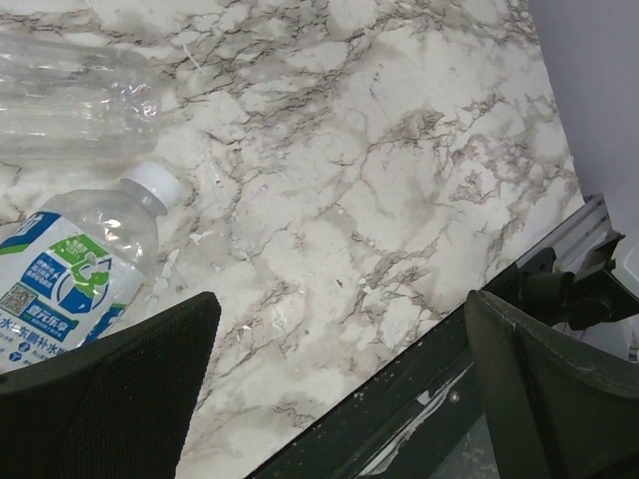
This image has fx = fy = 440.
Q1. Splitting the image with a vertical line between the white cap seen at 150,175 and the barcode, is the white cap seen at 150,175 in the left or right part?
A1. right

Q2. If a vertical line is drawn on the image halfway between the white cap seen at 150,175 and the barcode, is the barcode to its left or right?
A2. left

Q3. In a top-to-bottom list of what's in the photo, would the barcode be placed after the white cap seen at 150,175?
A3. yes

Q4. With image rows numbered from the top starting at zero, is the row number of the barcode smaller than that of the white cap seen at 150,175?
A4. no

